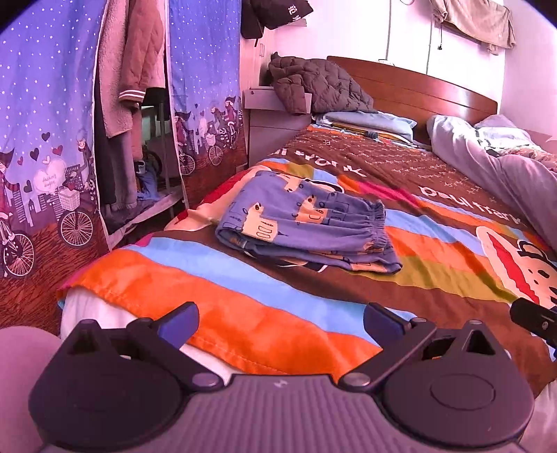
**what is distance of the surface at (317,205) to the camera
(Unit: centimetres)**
Around 38.5 centimetres.

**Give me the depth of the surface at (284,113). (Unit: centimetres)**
The depth is 148.2 centimetres.

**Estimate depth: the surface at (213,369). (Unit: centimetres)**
12.9 centimetres, roughly.

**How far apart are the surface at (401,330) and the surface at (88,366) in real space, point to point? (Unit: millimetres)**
Approximately 111 millimetres.

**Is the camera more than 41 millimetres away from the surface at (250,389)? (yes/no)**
Yes

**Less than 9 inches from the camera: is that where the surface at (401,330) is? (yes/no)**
Yes

